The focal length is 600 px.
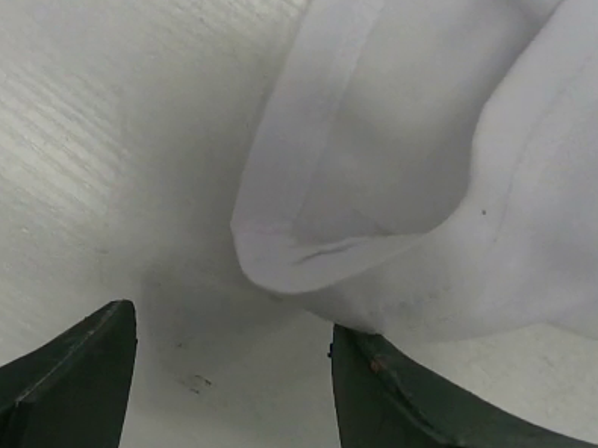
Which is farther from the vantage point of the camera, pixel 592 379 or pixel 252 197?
pixel 592 379

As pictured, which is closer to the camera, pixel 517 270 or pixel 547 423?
pixel 517 270

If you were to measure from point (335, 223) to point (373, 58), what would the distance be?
41 millimetres

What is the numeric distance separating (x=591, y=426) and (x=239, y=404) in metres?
0.10

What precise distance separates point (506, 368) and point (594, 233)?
4.5 centimetres

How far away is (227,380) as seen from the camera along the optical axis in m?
0.17

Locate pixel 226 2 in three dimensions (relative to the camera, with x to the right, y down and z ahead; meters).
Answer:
(-0.017, -0.051, 0.138)

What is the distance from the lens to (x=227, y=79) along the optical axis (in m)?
0.14

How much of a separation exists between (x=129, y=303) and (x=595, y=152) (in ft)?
0.39

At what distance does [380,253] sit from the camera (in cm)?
15.0

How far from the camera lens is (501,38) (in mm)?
145

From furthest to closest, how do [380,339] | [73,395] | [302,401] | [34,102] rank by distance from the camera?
1. [302,401]
2. [34,102]
3. [380,339]
4. [73,395]

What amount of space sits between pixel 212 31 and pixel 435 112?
57 mm

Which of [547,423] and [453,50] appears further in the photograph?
[547,423]

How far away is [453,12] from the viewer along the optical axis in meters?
0.14

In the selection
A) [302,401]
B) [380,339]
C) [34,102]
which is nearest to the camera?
[380,339]

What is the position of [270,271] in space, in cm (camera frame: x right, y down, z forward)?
(-0.8, 1.2, 15.5)

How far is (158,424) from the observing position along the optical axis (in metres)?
0.17

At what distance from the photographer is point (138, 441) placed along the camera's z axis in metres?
0.17

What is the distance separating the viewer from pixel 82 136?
0.14 meters

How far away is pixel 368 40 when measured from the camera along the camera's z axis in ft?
0.47

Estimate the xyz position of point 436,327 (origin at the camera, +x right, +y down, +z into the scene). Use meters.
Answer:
(0.036, 0.027, 0.157)
